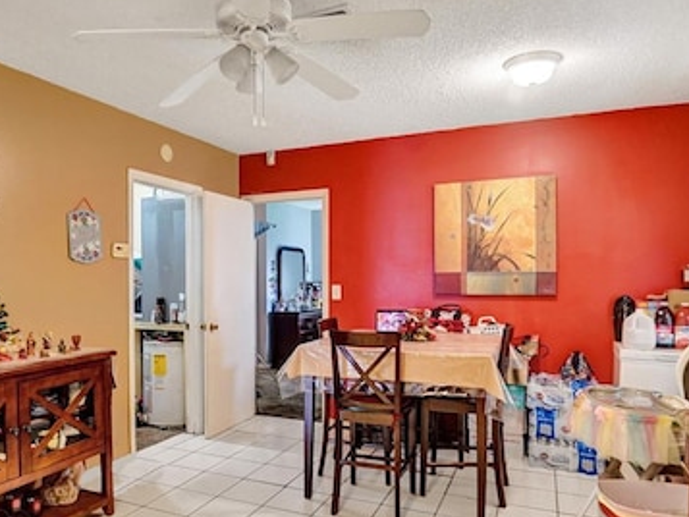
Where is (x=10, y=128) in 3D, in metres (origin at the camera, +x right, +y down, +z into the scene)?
(-1.90, -0.74, 2.81)

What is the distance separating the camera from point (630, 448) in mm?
1933

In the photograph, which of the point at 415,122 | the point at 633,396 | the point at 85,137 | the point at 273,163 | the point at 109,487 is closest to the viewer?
the point at 633,396

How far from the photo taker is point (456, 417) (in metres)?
3.93

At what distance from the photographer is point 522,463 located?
3.81 metres

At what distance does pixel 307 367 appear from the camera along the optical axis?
3.07 meters

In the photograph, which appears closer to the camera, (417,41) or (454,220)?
(417,41)

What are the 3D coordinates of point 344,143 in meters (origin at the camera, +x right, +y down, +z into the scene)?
(-0.03, -1.01, 4.77)

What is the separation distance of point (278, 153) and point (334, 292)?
4.65 ft

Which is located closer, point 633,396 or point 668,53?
point 633,396

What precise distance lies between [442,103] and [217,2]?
209 cm

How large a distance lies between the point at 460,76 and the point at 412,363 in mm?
1728

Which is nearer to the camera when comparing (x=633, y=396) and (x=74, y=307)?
(x=633, y=396)

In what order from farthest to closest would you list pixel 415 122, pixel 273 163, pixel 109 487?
pixel 273 163 > pixel 415 122 > pixel 109 487

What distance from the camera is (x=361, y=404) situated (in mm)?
2970

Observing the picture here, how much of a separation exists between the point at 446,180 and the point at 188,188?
6.98 ft

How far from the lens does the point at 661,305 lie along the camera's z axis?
3.80 meters

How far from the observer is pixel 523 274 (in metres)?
4.26

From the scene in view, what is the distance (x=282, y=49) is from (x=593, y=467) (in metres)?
3.29

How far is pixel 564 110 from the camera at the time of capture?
4.11 m

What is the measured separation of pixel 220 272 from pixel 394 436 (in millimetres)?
2230

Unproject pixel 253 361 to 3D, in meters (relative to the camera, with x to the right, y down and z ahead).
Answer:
(-0.89, 0.99, 4.94)

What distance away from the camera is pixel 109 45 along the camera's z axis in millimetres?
2623
